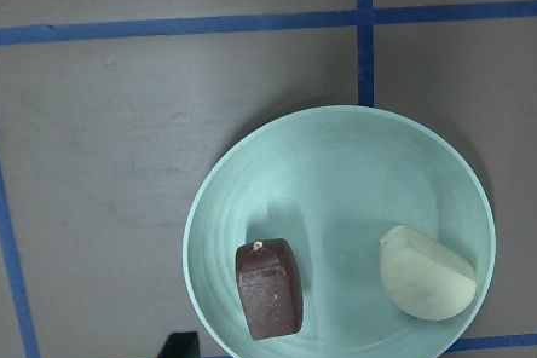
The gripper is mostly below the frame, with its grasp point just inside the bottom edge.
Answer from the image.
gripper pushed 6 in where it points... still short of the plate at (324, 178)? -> Yes.
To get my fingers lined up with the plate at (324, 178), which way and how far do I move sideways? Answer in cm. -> 1.3 left
